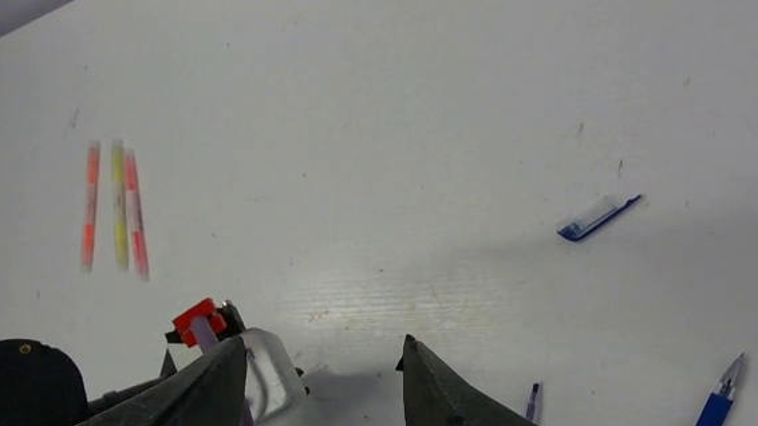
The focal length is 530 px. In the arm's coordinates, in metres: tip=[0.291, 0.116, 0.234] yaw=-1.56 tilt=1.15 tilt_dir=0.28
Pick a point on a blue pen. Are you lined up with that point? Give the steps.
Blue pen: at (718, 406)
Going straight down, the gripper lands at: (515, 375)
Error right in the image ≈ 0.107 m
Error up in the image ≈ -0.018 m
Image right, in the arm's axes = (cos(yaw), sin(yaw)) = (cos(-1.56), sin(-1.56)) = (0.011, -1.000)
Image up, in the arm's axes = (-sin(yaw), cos(yaw)) = (1.000, 0.011)
Move = error right · image right + error up · image up = 0.107 · (0.011, -1.000) + (-0.018) · (1.000, 0.011) = (-0.017, -0.107) m
New position = tip + move = (0.291, 0.116) + (-0.017, -0.107) = (0.274, 0.009) m
Distance to move = √((-0.017)² + (-0.107)²) = 0.108 m
Lined up (within 0.02 m)? 0.108 ≥ 0.02, so no
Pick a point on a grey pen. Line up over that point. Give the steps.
Grey pen: at (533, 406)
Going straight down, the gripper lands at: (515, 375)
Error right in the image ≈ 0.011 m
Error up in the image ≈ -0.019 m
Image right, in the arm's axes = (cos(yaw), sin(yaw)) = (cos(-1.56), sin(-1.56)) = (0.011, -1.000)
Image up, in the arm's axes = (-sin(yaw), cos(yaw)) = (1.000, 0.011)
Move = error right · image right + error up · image up = 0.011 · (0.011, -1.000) + (-0.019) · (1.000, 0.011) = (-0.019, -0.011) m
New position = tip + move = (0.291, 0.116) + (-0.019, -0.011) = (0.272, 0.105) m
Distance to move = √((-0.019)² + (-0.011)²) = 0.022 m
Lined up already (within 0.02 m)? 0.022 ≥ 0.02, so no
